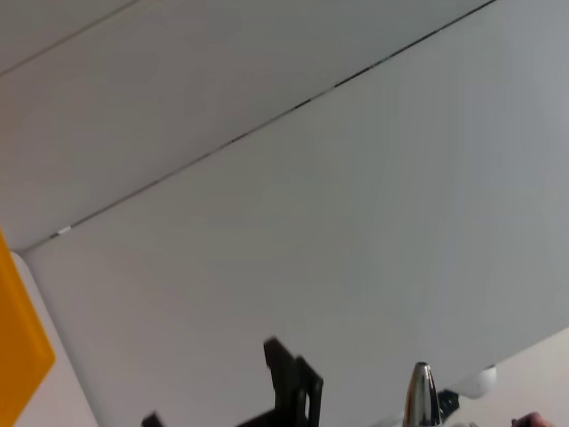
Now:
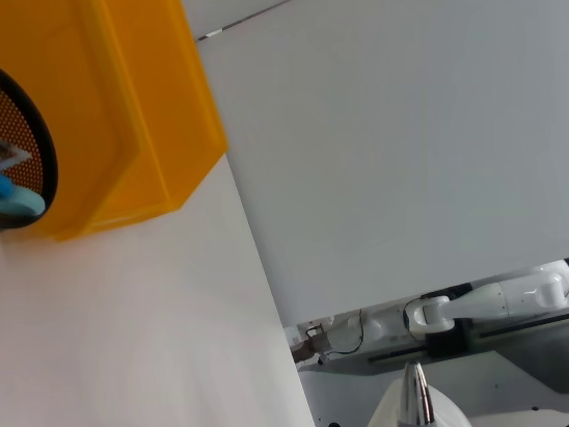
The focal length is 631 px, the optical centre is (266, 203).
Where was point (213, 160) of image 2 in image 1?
[43, 372]
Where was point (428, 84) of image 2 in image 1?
[256, 263]
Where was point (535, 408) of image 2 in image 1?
out of view
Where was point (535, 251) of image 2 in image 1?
[380, 407]
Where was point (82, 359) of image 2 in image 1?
out of view
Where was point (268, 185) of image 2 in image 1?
[117, 384]
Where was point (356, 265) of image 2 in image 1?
out of view
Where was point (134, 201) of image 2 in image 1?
out of view
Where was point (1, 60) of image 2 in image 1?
out of view
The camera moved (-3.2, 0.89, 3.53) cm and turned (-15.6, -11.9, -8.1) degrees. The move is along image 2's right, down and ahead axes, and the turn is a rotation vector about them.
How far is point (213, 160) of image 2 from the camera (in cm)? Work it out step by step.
Same point in image 1: (43, 372)
Lens distortion: small
Without the rotation = (43, 372) rotated by (15.6, 11.9, 8.1) degrees = (179, 171)
Shift in x = 179 − 213 = -34 px
Pixels from centre = 179 − 266 = -87 px
Depth = (focal length × move right − pixels from centre × move ahead) ÷ shift = (631 × (-3.2) − (-87) × 3.53) ÷ (-34) = (-2019.2 − (-307.11)) ÷ (-34) = -1712.09 ÷ (-34) = 50.4 cm
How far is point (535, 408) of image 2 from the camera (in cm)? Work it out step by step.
Same point in image 1: out of view, so can't triangulate
Depth by eye ≈ 187.1 cm
